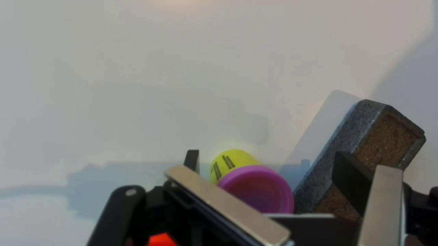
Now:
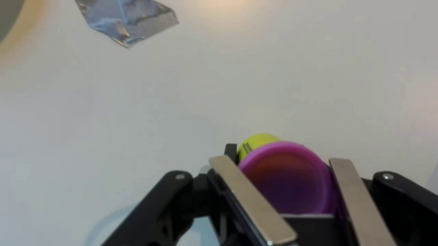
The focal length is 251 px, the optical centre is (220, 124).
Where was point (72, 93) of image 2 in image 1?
out of view
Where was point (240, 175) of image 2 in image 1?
moved
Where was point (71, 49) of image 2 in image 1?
out of view
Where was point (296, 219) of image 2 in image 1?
on the gripper
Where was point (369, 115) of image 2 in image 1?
[239, 107]
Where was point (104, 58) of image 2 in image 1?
out of view
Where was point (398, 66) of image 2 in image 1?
[272, 67]
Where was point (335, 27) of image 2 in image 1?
[225, 11]
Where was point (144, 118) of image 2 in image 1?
out of view
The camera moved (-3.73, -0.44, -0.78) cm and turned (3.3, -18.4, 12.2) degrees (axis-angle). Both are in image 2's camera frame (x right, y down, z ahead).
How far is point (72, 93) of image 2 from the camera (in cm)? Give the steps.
In image 1: out of view, so can't triangulate
Estimated depth ≈ 20.3 cm
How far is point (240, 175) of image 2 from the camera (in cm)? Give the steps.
In image 1: it moved, so can't triangulate
Estimated depth ≈ 11.1 cm
